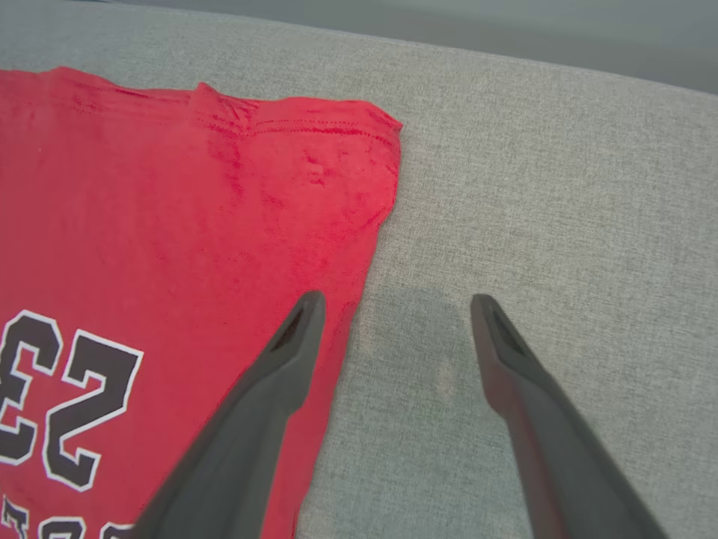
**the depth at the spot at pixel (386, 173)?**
It's 191 mm away.

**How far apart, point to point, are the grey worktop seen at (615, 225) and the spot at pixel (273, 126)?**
I'd say 190 mm.

